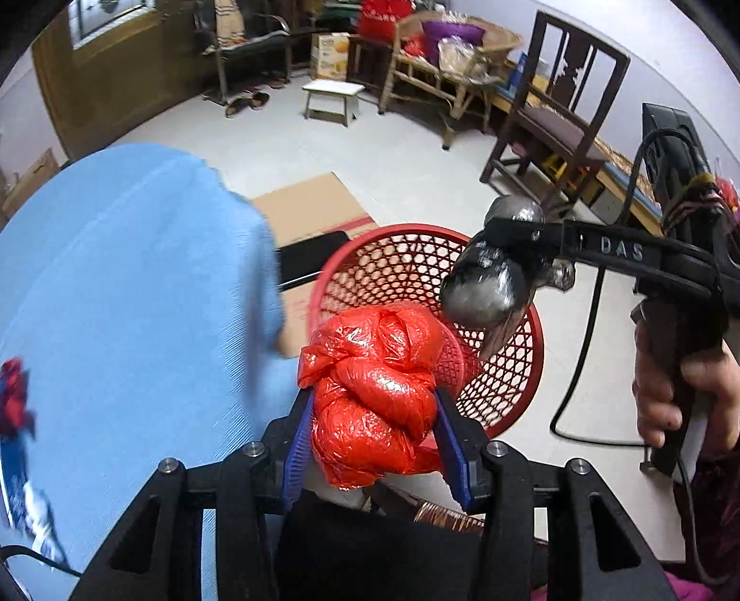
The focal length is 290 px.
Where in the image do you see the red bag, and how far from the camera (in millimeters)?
[371, 388], 102 millimeters

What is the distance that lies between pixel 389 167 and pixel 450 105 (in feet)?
1.715

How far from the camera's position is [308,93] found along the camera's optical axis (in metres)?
1.313

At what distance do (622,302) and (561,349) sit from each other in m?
0.638

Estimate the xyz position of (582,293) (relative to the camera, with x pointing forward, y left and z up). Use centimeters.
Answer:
(103.5, -92.1, 4.6)

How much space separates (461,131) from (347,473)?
6.422ft

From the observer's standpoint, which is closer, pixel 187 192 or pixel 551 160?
pixel 187 192

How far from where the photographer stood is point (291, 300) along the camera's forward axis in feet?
1.271

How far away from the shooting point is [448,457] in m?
0.079

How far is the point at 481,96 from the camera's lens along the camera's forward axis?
1.361m

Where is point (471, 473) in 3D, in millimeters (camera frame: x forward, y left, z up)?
(64, -27, -45)

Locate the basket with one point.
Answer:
(510,369)

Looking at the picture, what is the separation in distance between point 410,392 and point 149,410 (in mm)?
181

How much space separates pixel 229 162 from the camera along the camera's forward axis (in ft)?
4.033

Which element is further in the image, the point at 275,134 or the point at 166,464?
the point at 275,134

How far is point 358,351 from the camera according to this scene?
0.379 ft

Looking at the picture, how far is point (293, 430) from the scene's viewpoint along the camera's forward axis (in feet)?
0.277

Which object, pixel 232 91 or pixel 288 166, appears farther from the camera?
pixel 232 91

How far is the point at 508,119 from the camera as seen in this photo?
3.225 ft
